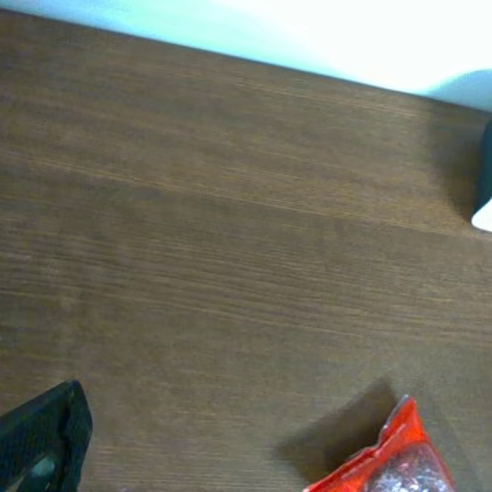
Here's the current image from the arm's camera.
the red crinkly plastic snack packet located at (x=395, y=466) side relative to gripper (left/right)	Right.
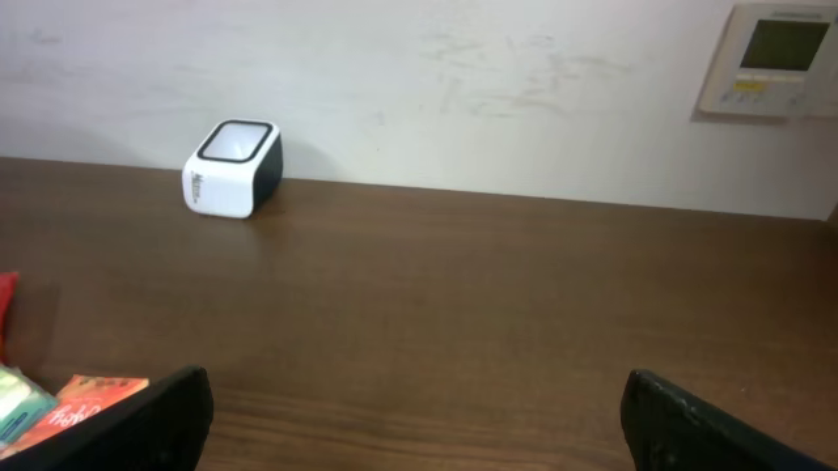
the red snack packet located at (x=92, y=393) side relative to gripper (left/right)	Left.
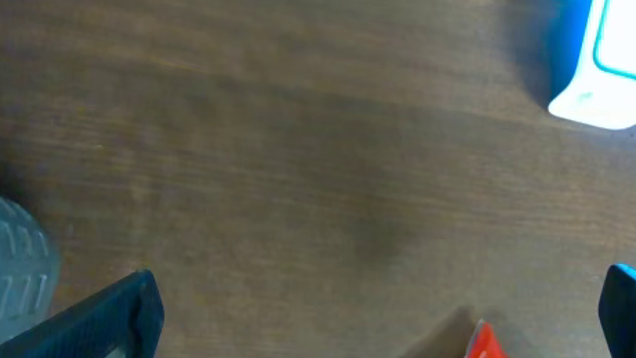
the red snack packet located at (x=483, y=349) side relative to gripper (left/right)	Right.
